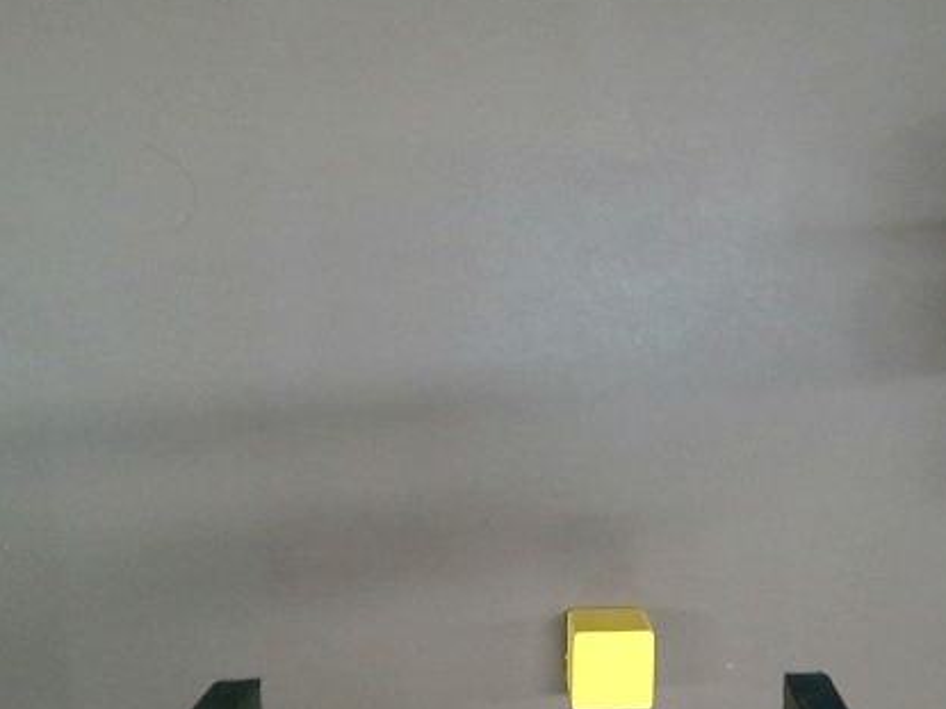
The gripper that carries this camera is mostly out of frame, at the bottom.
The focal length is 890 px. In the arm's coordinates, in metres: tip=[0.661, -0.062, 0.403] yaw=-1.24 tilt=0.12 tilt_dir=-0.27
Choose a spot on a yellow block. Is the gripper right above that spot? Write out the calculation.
Yellow block: pixel (609, 639)
Going straight down, the gripper lands at: (518, 450)
Error right in the image: about 0.053 m
Error up in the image: about -0.110 m
Image right, in the arm's axes = (cos(yaw), sin(yaw)) = (cos(-1.24), sin(-1.24)) = (0.325, -0.946)
Image up, in the arm's axes = (-sin(yaw), cos(yaw)) = (0.946, 0.325)
Move = error right * image right + error up * image up = 0.053 * (0.325, -0.946) + (-0.110) * (0.946, 0.325) = (-0.087, -0.086) m
New position = tip + move = (0.661, -0.062) + (-0.087, -0.086) = (0.574, -0.148) m
Length of the move = sqrt((-0.087)^2 + (-0.086)^2) = 0.122 m
Lined up (within 0.02 m)? 0.122 >= 0.02, so no
